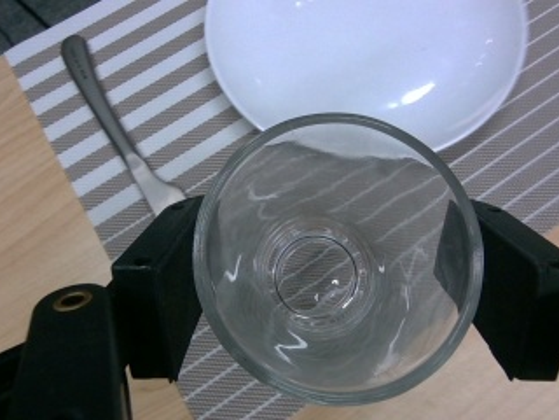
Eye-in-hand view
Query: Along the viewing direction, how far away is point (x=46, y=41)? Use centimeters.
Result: 27.2
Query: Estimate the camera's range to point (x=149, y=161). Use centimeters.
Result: 24.2
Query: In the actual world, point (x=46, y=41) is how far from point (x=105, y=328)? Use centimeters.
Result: 28.3
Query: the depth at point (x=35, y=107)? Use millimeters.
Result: 258
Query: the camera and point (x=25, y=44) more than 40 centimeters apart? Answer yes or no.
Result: No.
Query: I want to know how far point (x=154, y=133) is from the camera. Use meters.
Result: 0.247
